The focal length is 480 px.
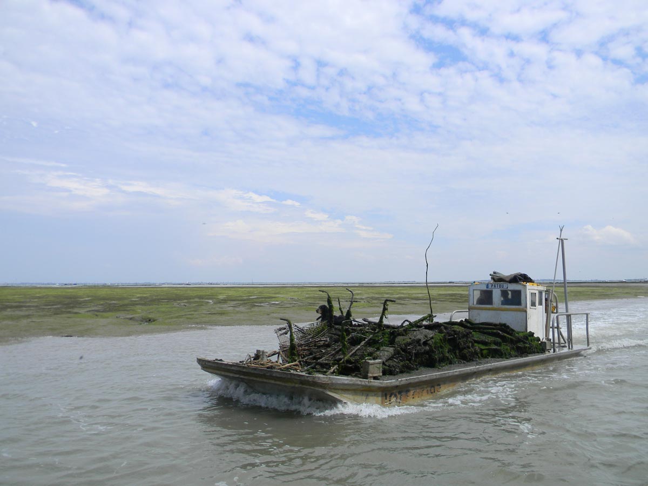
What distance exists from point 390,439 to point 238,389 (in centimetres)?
410

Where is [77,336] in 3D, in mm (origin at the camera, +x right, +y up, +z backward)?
(-11336, -4308, -22109)

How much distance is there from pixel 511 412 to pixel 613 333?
17.8 meters

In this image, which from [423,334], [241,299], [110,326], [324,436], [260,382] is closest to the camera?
[324,436]

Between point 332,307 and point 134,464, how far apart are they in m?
7.06

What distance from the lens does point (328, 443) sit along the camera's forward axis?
8.22 m

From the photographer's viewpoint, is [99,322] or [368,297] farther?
[368,297]

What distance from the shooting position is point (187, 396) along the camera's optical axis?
37.7 ft

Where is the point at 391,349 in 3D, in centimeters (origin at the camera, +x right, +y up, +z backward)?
(159, -251, -1134)

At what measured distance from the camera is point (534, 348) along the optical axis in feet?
49.7

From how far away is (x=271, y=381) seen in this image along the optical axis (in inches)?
386

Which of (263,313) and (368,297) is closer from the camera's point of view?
(263,313)

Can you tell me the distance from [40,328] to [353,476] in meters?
22.9

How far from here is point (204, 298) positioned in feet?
173

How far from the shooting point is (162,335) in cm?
2262

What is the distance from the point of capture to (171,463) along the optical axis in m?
7.53

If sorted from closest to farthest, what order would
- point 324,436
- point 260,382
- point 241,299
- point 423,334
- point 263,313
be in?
point 324,436 < point 260,382 < point 423,334 < point 263,313 < point 241,299

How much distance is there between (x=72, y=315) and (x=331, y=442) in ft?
90.1

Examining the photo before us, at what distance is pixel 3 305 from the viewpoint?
3750 cm

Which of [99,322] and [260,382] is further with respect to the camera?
[99,322]

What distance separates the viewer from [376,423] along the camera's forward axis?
9273mm

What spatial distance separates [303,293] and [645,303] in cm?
3972

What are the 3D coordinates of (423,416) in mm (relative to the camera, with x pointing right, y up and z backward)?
(2043, -3549, -9859)
